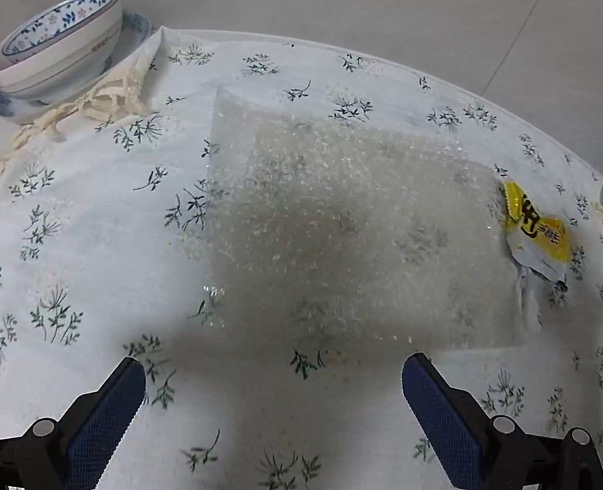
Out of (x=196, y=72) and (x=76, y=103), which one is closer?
(x=76, y=103)

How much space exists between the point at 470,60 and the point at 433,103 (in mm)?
84

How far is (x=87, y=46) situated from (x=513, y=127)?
0.45 m

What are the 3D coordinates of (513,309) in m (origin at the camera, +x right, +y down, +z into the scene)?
(0.168, 0.046, 0.208)

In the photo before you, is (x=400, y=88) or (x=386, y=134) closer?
(x=386, y=134)

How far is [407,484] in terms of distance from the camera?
14.8 centimetres

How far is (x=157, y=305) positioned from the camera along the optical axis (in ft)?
0.57

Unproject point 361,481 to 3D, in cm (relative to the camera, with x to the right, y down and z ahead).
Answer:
(3.9, 13.6, 14.7)

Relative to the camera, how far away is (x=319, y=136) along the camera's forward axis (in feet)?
0.81

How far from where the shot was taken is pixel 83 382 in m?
0.15

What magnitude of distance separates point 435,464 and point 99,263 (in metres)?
0.26

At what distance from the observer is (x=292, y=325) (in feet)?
0.60

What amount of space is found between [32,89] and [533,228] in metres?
0.47

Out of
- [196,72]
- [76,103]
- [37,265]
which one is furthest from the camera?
[196,72]

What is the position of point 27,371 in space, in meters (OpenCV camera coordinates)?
(-0.178, 0.079, 0.140)

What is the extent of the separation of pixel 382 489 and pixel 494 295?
0.16 m

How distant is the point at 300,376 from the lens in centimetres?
17.1

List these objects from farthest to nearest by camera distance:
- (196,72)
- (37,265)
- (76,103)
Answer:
1. (196,72)
2. (76,103)
3. (37,265)

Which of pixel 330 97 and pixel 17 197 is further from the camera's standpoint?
pixel 330 97

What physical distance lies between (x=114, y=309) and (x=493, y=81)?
1.425 feet

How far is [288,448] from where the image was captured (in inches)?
6.00

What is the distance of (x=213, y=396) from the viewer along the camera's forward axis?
158 mm

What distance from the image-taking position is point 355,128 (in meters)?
0.26
